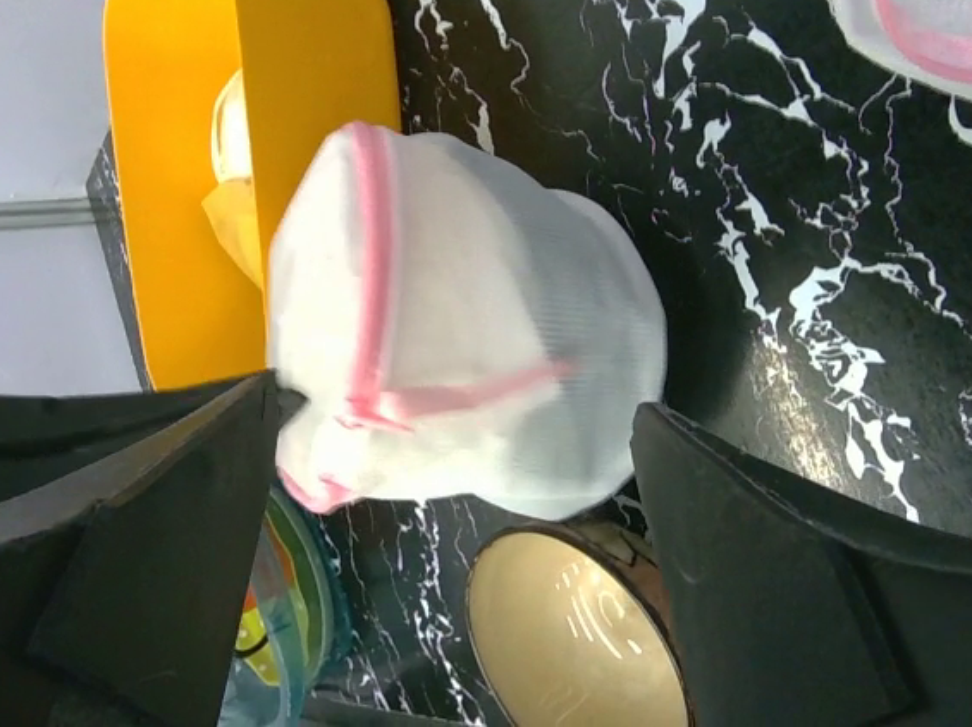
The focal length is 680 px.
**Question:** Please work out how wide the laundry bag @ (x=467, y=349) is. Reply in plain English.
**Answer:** Around 0.16 meters, I'd say.

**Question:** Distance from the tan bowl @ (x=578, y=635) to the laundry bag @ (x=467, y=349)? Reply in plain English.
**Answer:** Around 0.22 meters, point to point.

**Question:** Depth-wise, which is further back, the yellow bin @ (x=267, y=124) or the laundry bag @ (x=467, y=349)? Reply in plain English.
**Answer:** The yellow bin.

